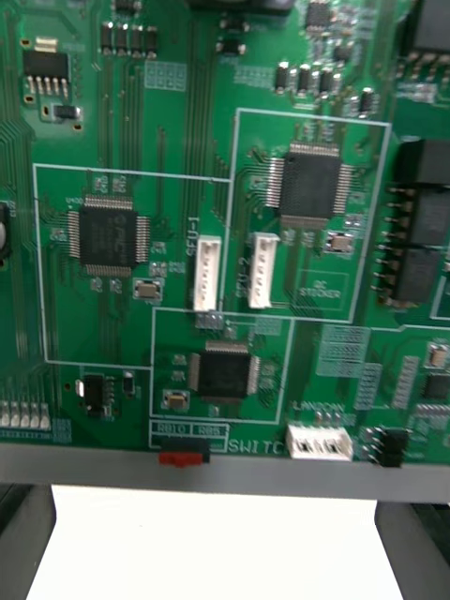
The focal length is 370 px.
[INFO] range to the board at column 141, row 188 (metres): 0.06
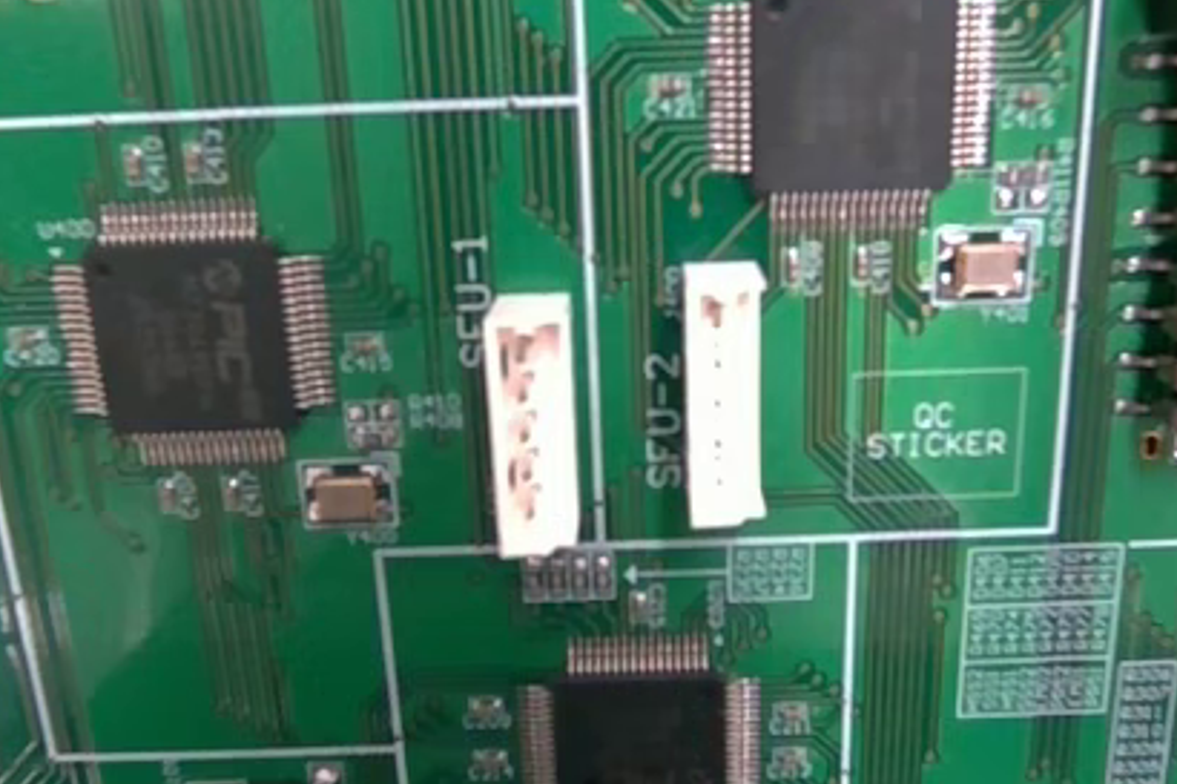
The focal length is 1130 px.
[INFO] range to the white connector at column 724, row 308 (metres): 0.05
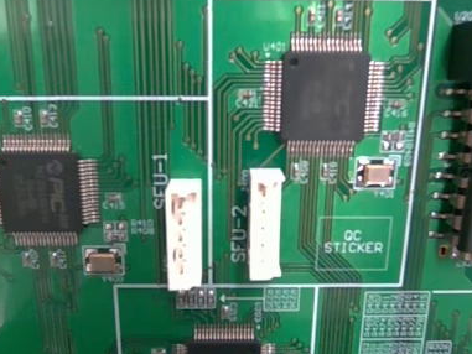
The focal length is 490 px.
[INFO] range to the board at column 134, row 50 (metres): 0.05
